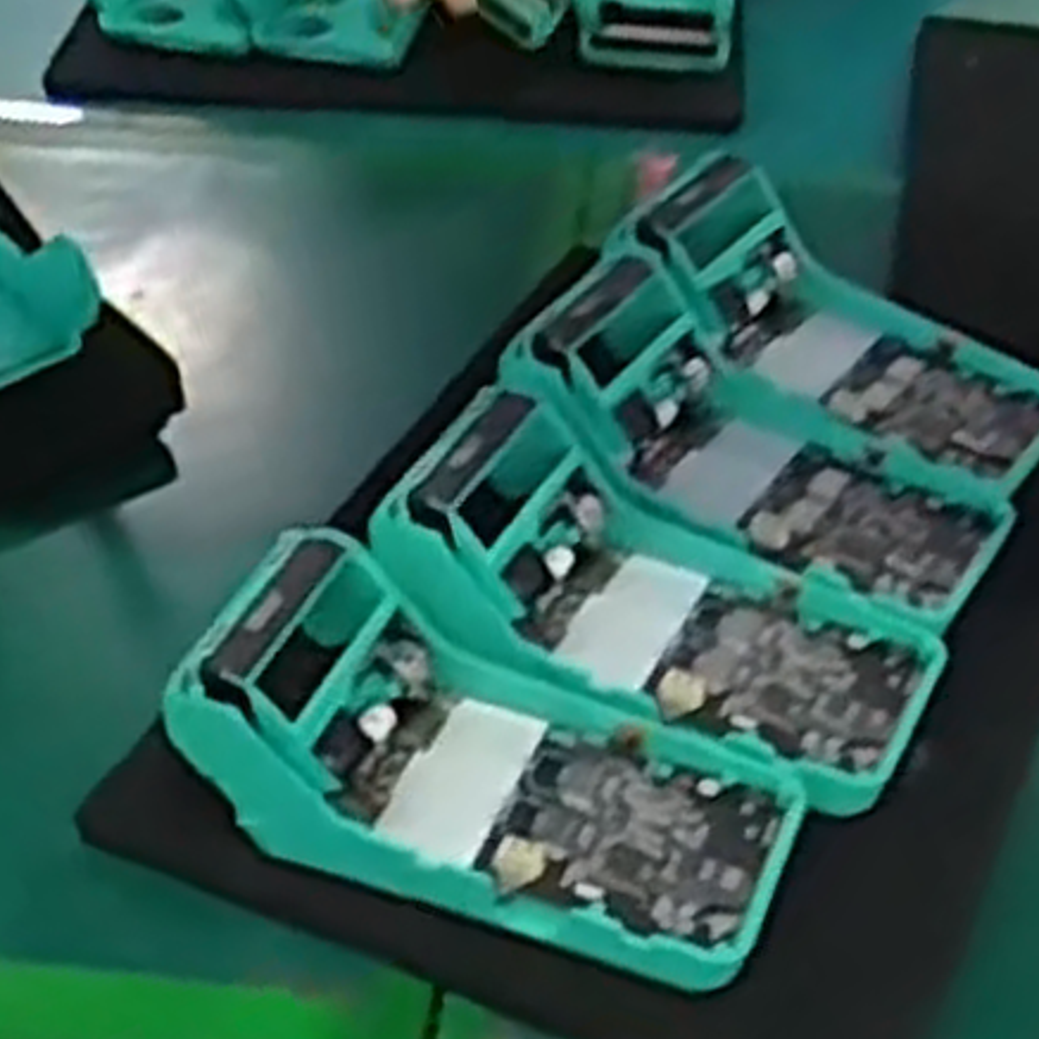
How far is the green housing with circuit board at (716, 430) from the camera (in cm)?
60.8
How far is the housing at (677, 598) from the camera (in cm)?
55.7
